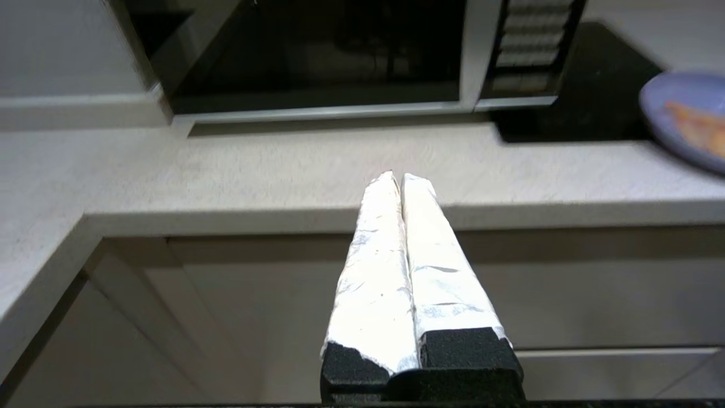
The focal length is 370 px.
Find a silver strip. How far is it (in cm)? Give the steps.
Location: (472, 52)
Opposite edges: (462, 51), (491, 55)
Apparent size = √((491 - 462)² + (55 - 51)²) = 29 px
Physical size ≈ 3.4 cm
Distance = focal length · physical size / apparent size = 370 · 3.4 / 29 = 43.4 cm
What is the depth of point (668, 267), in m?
0.430
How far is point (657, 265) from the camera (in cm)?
43.0
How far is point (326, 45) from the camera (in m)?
0.440
